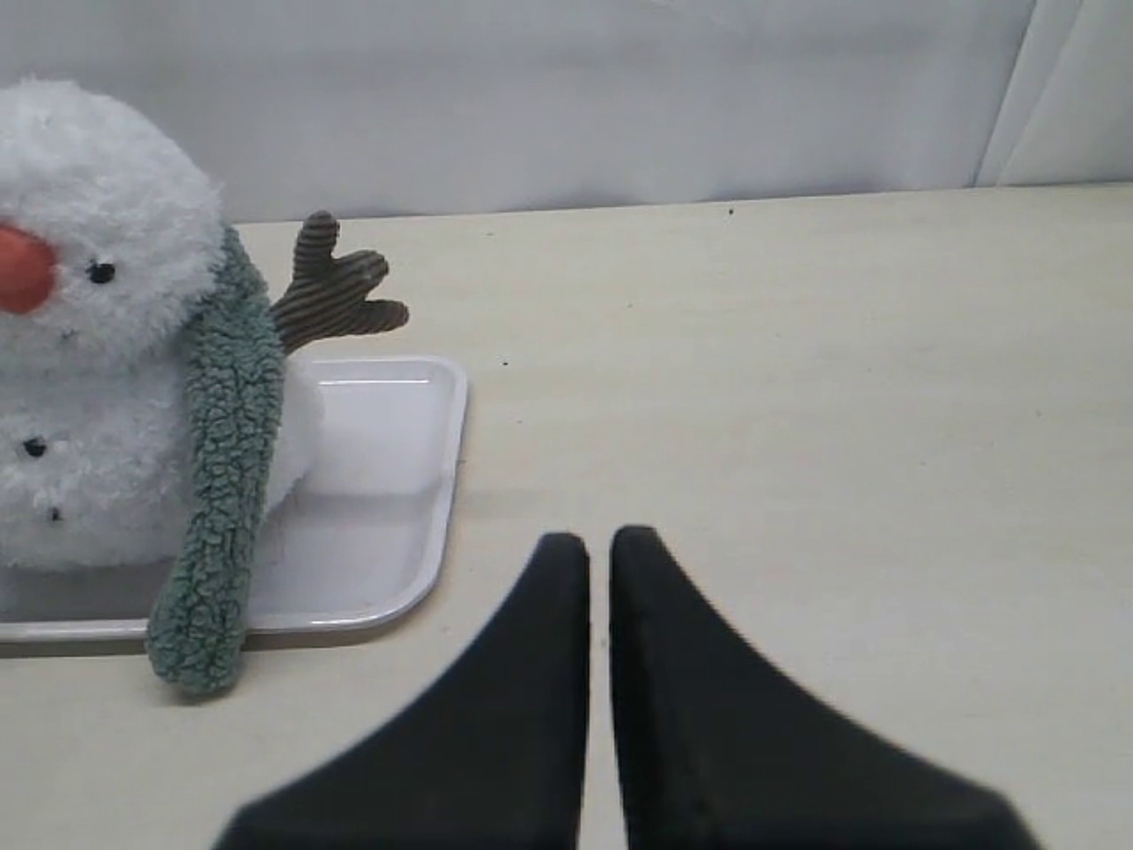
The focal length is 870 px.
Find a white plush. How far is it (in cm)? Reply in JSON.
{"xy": [96, 181], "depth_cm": 28.5}
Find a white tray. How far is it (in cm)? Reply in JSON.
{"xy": [351, 549], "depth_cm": 38.0}
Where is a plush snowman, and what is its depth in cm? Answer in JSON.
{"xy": [160, 415], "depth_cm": 31.7}
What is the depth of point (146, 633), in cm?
31.6
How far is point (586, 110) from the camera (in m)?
0.660
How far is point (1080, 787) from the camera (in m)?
0.282
